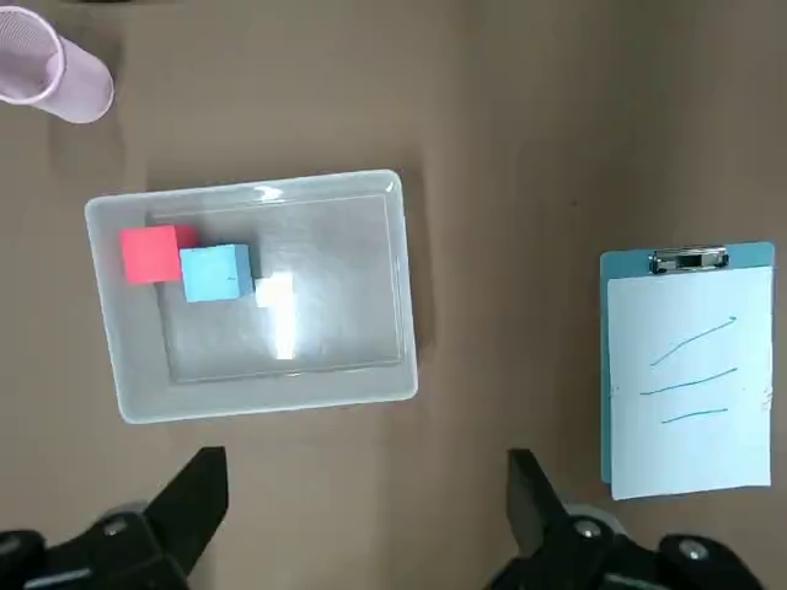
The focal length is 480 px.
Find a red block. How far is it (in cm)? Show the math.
Pixel: (151, 248)
Endpoints: (157, 226), (163, 282)
Span in pixels = sqrt((163 - 157)^2 + (282 - 226)^2) = 56 px
Actual span ≈ 6.2 cm
Depth = focal length * actual span / span in pixels = 480 * 6.2 / 56 = 53.1 cm
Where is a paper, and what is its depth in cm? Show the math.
Pixel: (690, 334)
Endpoints: (689, 275), (694, 491)
Span in pixels = sqrt((694 - 689)^2 + (491 - 275)^2) = 216 px
Actual span ≈ 29.3 cm
Depth = focal length * actual span / span in pixels = 480 * 29.3 / 216 = 65.1 cm
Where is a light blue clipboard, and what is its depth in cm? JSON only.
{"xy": [632, 263], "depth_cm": 59.7}
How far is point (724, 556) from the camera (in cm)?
8.7
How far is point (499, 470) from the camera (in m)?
0.629
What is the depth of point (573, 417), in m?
0.622
